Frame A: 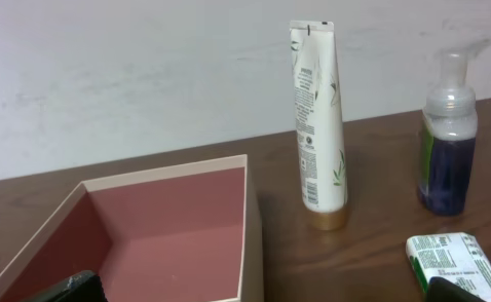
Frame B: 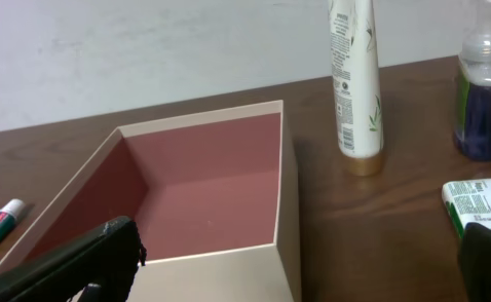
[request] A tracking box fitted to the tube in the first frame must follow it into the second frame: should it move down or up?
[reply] up
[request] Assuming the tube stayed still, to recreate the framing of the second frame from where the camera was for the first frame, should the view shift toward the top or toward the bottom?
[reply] toward the bottom
